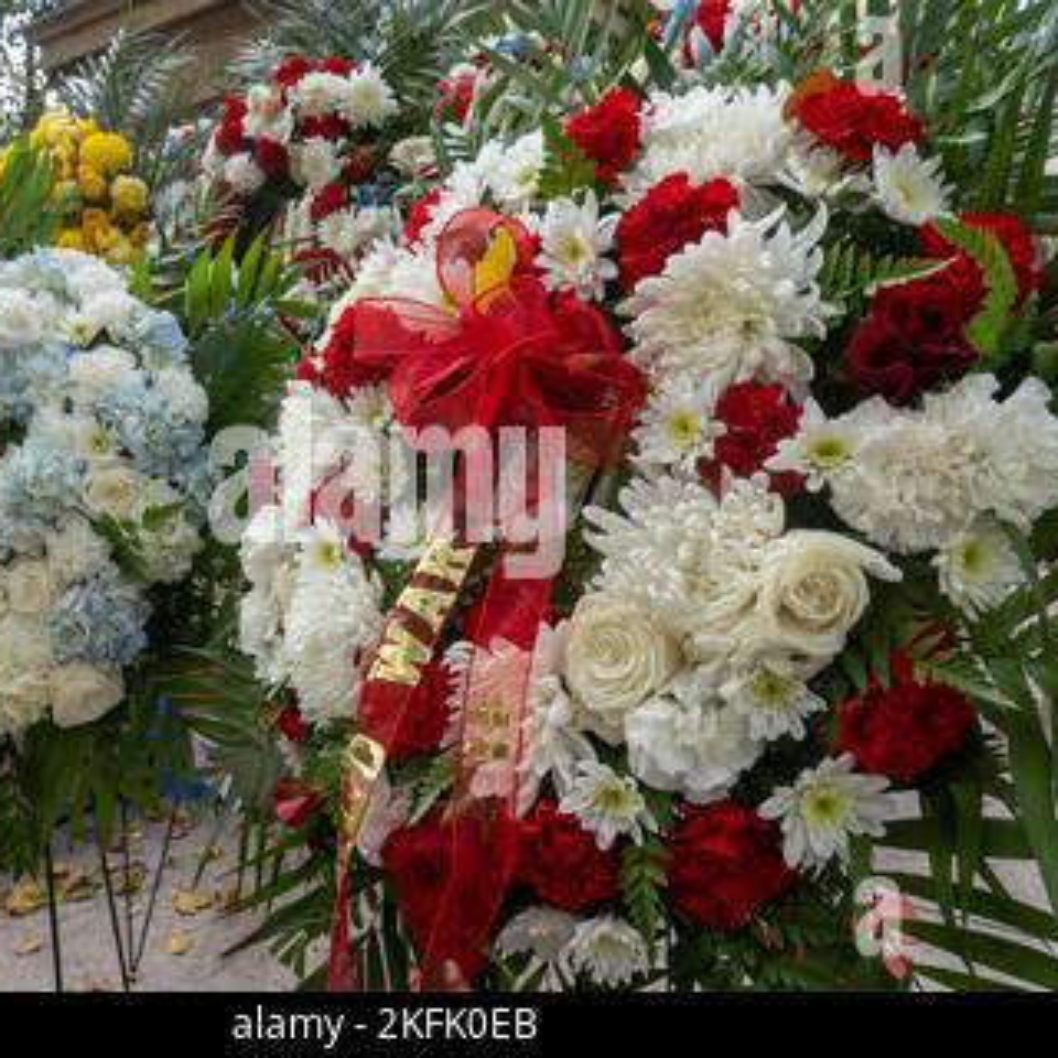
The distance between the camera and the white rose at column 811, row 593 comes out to 1.003 m.
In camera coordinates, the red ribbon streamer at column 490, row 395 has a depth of 1.083 m.
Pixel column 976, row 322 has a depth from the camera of 1.010 m.
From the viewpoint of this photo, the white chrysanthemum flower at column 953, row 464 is 1.008 m away.
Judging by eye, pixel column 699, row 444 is 1.054 m from the camera.
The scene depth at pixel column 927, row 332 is 1.031 m.
